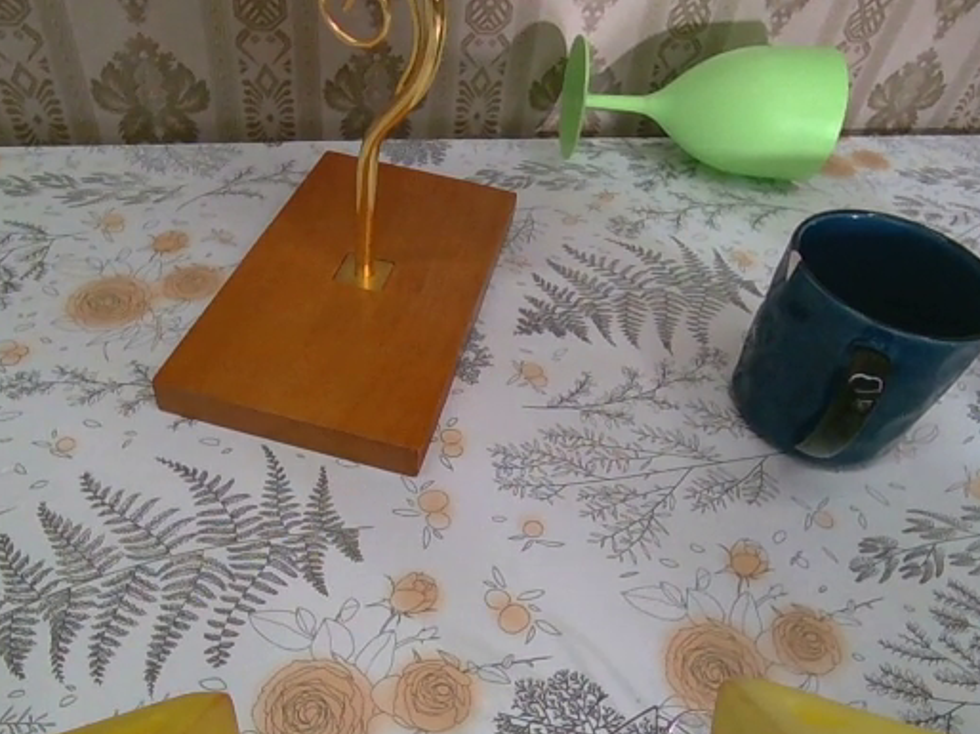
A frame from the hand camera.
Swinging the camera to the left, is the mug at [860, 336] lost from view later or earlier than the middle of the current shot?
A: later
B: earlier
B
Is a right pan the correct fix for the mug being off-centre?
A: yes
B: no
A
